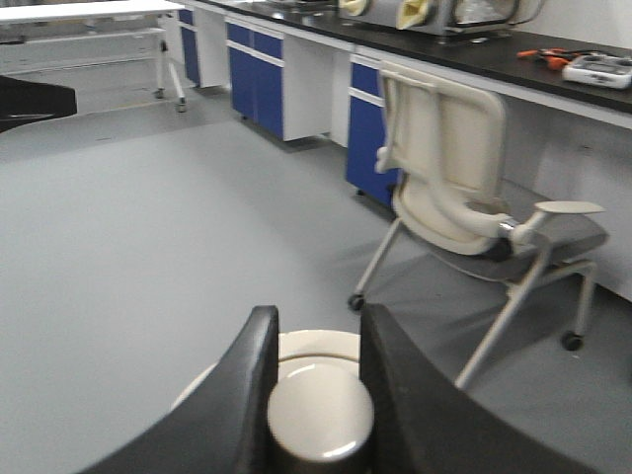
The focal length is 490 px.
Can you tell if pixel (293, 308) is closer to the camera than pixel (62, 199)?
A. Yes
B. No
-> A
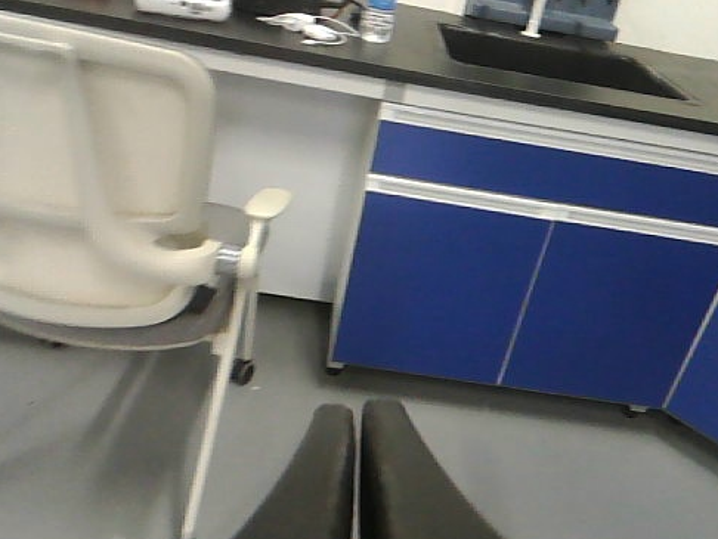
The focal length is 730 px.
Can you tell if pixel (15, 449) is closer to the camera than pixel (474, 384)?
A. Yes
B. No
-> A
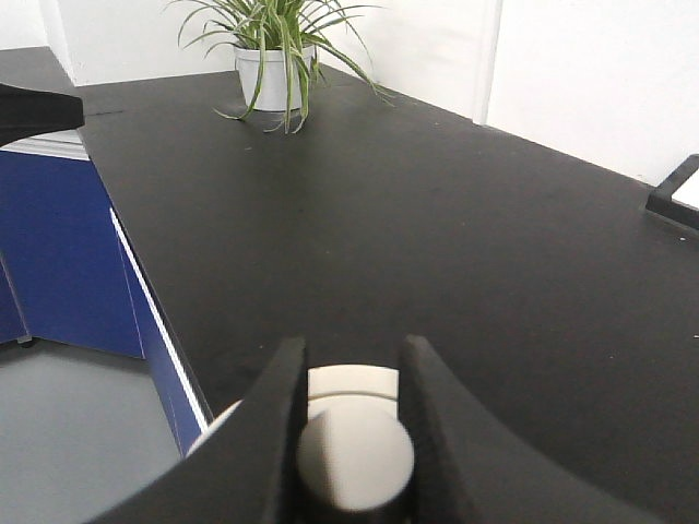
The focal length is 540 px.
Can you tell if pixel (368, 35) is closer to the camera than pixel (462, 445)?
A. Yes
B. No
-> B
